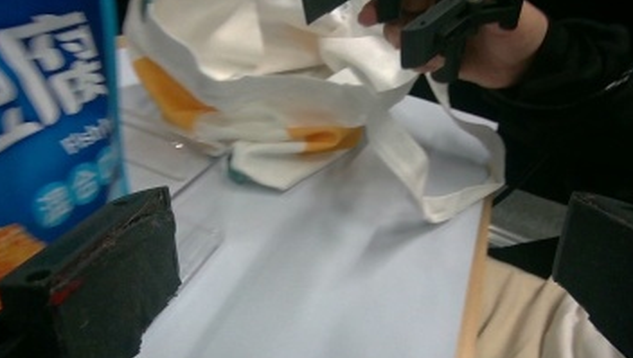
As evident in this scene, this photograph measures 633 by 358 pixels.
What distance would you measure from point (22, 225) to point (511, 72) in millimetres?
326

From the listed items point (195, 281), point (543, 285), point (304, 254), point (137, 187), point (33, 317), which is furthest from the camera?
point (543, 285)

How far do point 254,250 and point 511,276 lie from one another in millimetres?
248

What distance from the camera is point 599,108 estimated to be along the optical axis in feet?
1.030

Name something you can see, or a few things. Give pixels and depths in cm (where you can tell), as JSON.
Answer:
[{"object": "tote", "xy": [256, 74]}, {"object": "bag", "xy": [20, 110], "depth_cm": 13.7}]

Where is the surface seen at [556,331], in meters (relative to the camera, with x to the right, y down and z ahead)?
(0.190, 0.121, 0.297)

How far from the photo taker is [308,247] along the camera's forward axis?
0.294m

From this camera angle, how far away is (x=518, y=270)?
372 mm

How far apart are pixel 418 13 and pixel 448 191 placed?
0.177 metres

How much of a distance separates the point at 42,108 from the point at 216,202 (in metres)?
0.183

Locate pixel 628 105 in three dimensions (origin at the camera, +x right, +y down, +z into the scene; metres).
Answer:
(0.259, -0.061, 0.315)

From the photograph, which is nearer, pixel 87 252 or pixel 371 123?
pixel 87 252

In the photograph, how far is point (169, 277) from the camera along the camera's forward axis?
0.092 m

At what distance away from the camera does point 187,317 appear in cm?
23.3

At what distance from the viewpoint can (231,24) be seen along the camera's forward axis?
17.51 inches

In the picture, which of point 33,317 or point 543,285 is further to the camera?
point 543,285

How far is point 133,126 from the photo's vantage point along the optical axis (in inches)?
15.40

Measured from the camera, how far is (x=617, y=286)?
68 millimetres
